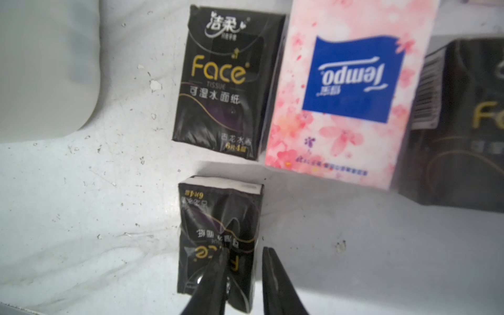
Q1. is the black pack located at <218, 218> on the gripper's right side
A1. no

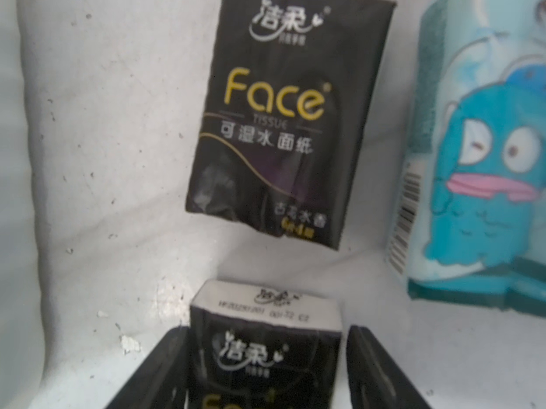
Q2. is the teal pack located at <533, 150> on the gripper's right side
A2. yes

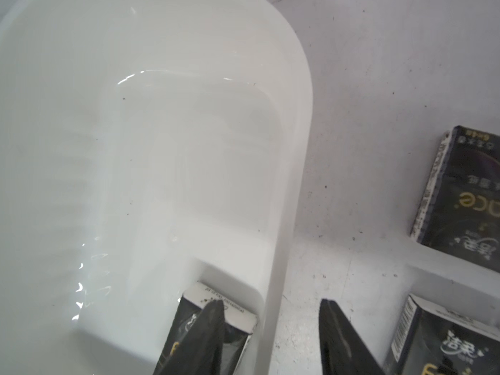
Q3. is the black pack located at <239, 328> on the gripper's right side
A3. no

